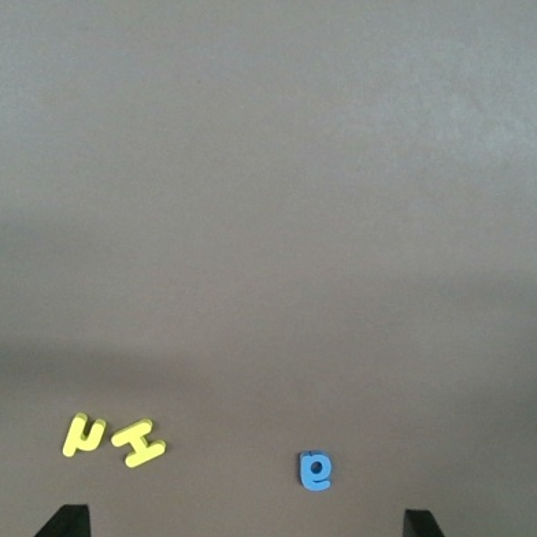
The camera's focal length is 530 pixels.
pixel of the blue round letter ... [314, 471]
